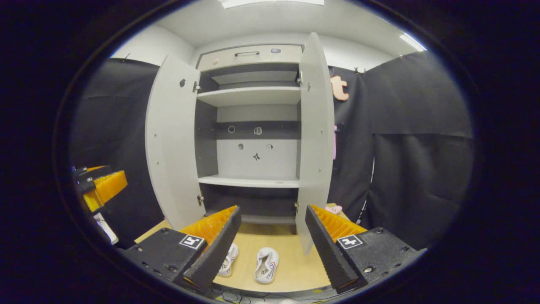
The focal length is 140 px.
[request] How far is pixel (279,153) to pixel (203,119) (millimeters)? Tell me briefly.
[reply] About 484 mm.
[request] How far is pixel (226,69) to pixel (187,176) (millimeters)? Tell me briefly.
[reply] About 586 mm.
[request] How far is pixel (305,151) to pixel (194,85) (millimeters)? Tell me briefly.
[reply] About 577 mm.
[request] For pixel (305,151) and pixel (203,119), whose distance to the camera is larger? Tell me briefly.
[reply] I think pixel (203,119).
[request] Looking at this photo, what's the depth of pixel (279,153) (millimeters)? Tell me briefly.
[reply] Roughly 814 mm from the viewpoint.
[request] Is pixel (168,121) or pixel (187,176) the nearer one? Tell me briefly.
[reply] Pixel (168,121) is closest.
[request] What distance separates pixel (226,69) from the camera (millimeters)? Tell me briefly.
[reply] 507 mm or so.
[request] Guess how far pixel (194,85) is from the lens. (Unit: millimeters) Tell me briefly.
[reply] I'd say 461 mm.
